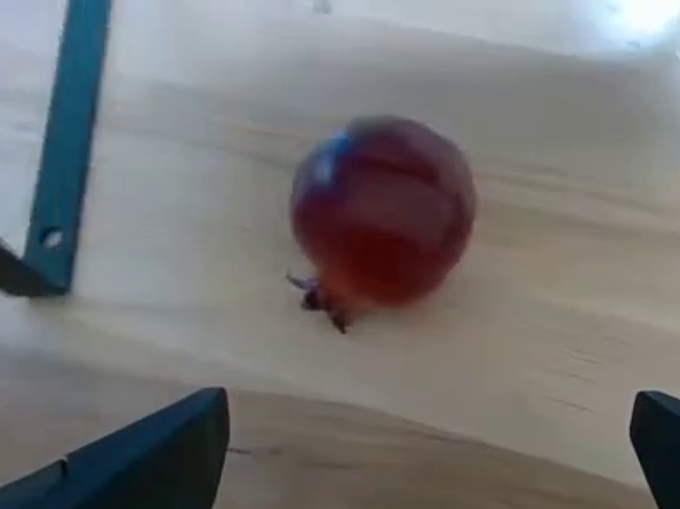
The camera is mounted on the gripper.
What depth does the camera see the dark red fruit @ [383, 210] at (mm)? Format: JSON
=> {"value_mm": 131}
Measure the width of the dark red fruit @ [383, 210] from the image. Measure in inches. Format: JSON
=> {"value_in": 1.8}
